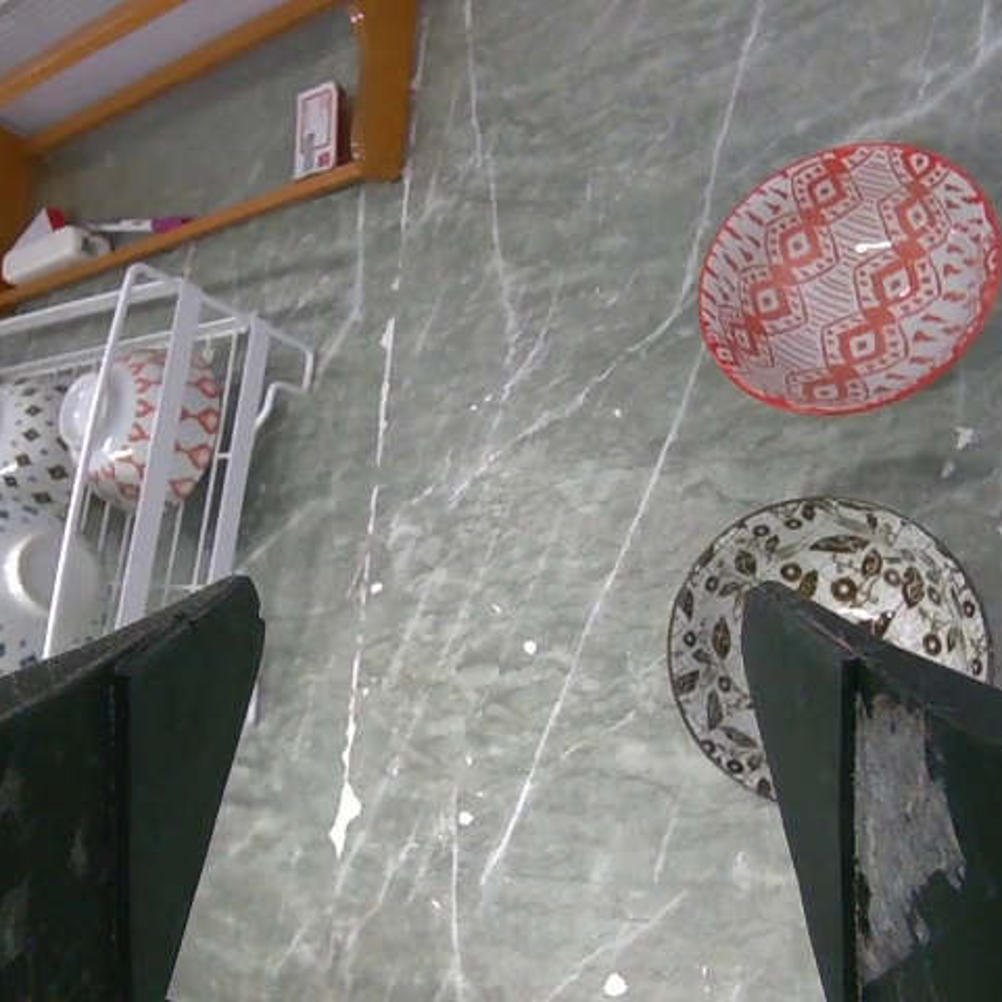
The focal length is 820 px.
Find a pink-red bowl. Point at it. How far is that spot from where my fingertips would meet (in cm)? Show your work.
Where the fingertips would meet: at (514, 588), depth ≈ 14.9 cm
Pink-red bowl: at (852, 274), depth ≈ 37.7 cm
Ahead = object depth − fingertip depth = 37.7 − 14.9 = 22.8 cm
Right of the fingertips ≈ 15.1 cm
Down from the fingertips ≈ -11.9 cm
Straight-line distance = √(ahead² + right² + down²) = √(22.8² + 15.1² + (-11.9)²) = 29.8 cm
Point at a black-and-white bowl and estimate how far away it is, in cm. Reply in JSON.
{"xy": [846, 568], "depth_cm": 34.3}
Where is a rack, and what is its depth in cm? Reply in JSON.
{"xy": [161, 443], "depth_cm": 45.7}
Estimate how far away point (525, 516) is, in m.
0.449
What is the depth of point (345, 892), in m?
0.452
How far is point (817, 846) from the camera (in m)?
0.114
